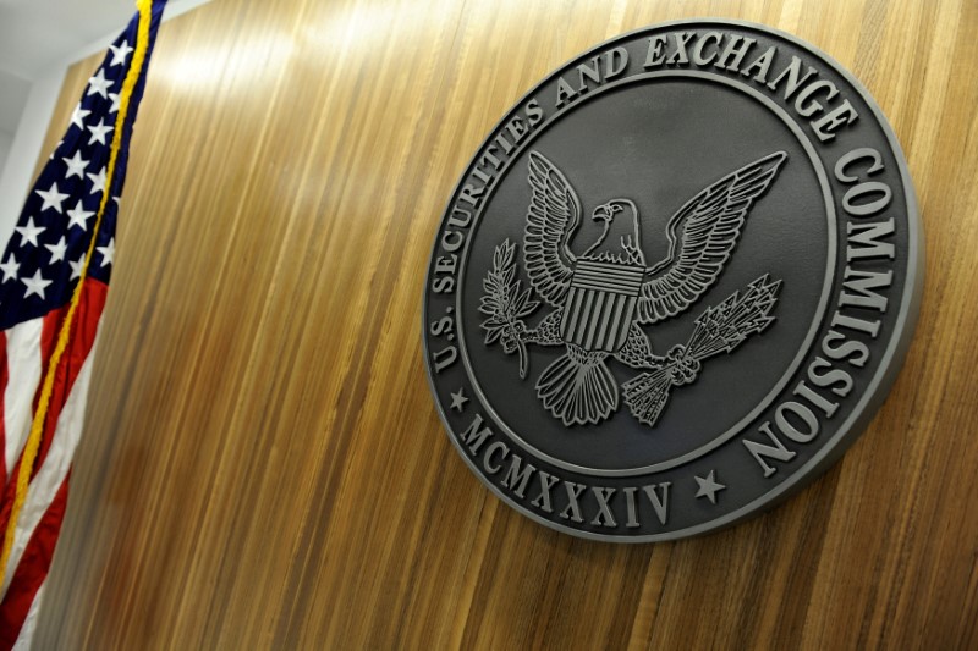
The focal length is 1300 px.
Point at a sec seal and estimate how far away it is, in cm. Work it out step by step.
Pixel: (672, 281)
Edge pixels: (511, 505), (830, 61)
Apparent span = √((830 - 511)² + (505 - 61)²) = 547 px
Real span ≈ 88.0 cm
Distance from the camera = focal length × real span / apparent span = 1300 × 88.0 / 547 = 209.1 cm
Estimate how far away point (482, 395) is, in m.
2.31
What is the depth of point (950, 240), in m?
1.85
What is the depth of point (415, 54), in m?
2.84
